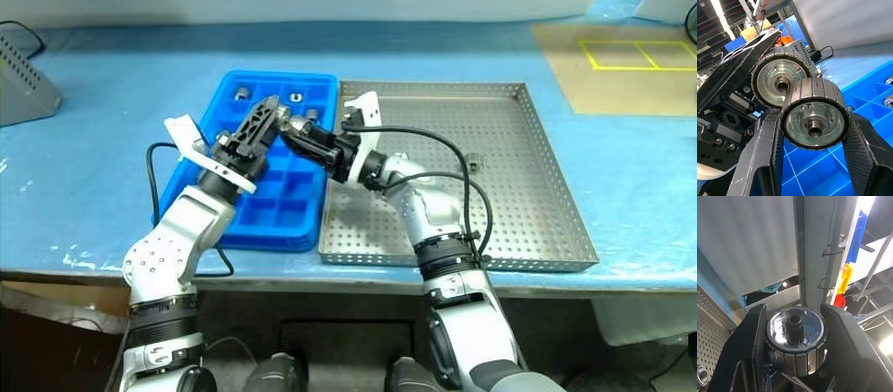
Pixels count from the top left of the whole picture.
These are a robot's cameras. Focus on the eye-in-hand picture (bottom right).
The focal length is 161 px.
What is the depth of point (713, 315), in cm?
49.0
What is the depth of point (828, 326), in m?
0.082
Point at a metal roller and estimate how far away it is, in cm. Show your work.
Position in the image: (796, 339)
Endpoints: (794, 375), (797, 306)
Size in pixels = √((797 - 794)² + (375 - 306)²) = 69 px
Actual size ≈ 3.7 cm
Depth = focal length × actual size / size in pixels = 161 × 3.7 / 69 = 8.6 cm
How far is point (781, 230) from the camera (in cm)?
71.2
